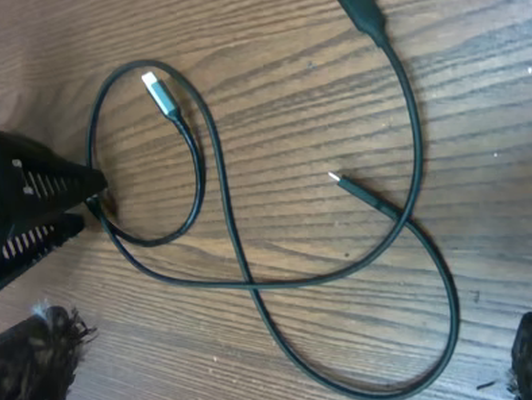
The horizontal offset in the image from the tool tip to the small connector at (158, 91) is 9.6 centimetres left.
